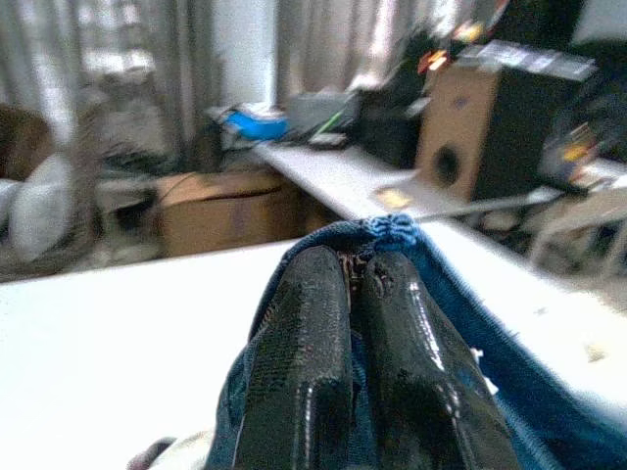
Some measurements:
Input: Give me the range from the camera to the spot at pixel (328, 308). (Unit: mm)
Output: 69 mm
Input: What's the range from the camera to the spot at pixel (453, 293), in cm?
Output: 10.8 cm
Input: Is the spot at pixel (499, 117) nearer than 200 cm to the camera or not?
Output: Yes
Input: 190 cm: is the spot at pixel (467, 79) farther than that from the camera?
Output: No
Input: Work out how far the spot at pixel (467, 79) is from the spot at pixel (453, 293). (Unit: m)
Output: 0.936 m
